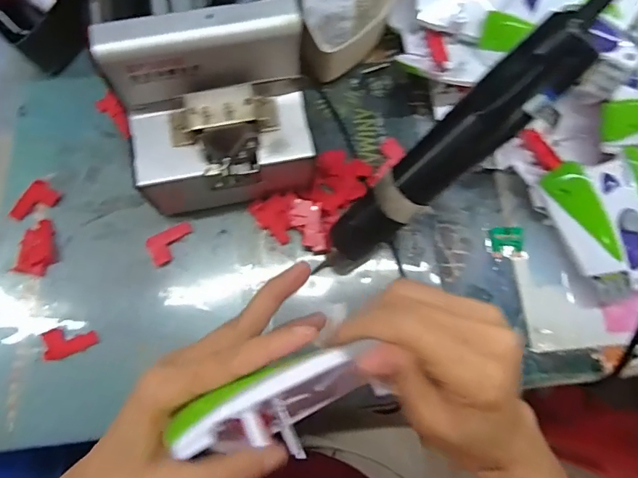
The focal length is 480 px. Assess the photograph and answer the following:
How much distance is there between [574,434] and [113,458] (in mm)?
985

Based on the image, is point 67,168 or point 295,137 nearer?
point 295,137

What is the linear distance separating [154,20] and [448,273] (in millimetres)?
285

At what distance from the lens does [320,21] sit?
43.2 cm

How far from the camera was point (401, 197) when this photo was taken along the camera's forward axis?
12.38 inches

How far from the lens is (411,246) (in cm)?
40.0

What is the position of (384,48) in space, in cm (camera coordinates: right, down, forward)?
(6.0, -17.8, 43.8)

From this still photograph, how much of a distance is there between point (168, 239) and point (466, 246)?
0.797 ft

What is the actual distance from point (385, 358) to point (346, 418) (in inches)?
15.44

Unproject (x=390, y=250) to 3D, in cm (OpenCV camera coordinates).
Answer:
(5.8, 0.9, 40.0)

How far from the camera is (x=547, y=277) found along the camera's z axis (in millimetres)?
398

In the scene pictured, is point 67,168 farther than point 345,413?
No

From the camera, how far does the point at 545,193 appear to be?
0.377 m

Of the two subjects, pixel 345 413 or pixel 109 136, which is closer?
pixel 109 136

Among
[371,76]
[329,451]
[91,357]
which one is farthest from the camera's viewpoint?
[329,451]

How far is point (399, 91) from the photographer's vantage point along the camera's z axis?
433 mm

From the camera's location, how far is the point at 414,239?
1.316ft

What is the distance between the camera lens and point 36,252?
0.365 m

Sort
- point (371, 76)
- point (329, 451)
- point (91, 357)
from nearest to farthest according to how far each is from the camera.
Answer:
point (91, 357), point (371, 76), point (329, 451)

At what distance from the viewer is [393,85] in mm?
429

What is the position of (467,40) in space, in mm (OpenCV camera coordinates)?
(122, -165, 392)

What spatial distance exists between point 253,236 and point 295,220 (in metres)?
0.039

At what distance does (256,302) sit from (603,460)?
0.959 meters
